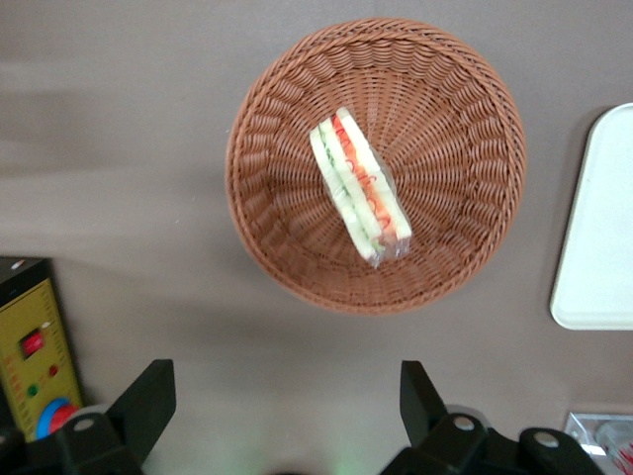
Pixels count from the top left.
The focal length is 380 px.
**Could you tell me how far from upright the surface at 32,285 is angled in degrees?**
1

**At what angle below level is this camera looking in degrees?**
70

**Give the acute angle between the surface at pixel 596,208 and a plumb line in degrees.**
89

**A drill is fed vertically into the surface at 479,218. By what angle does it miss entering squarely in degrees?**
61

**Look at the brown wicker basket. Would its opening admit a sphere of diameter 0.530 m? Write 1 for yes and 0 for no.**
0

